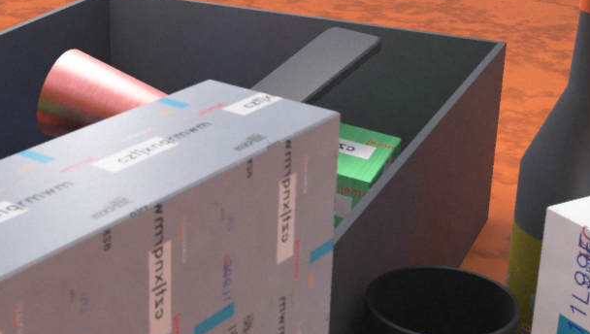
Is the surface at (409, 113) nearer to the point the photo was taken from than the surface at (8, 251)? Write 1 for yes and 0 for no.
0

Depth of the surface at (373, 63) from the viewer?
Around 105.6 cm.

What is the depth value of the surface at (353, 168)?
The camera is 89.0 cm from the surface at (353, 168).

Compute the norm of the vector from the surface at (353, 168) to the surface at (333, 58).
It comes to 9.5 cm.

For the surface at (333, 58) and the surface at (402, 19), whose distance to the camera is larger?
The surface at (402, 19) is further away.

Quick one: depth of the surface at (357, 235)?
Around 66.5 cm.

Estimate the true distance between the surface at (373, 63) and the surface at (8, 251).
78.6 cm

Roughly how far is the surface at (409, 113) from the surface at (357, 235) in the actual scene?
That's roughly 40.9 cm.

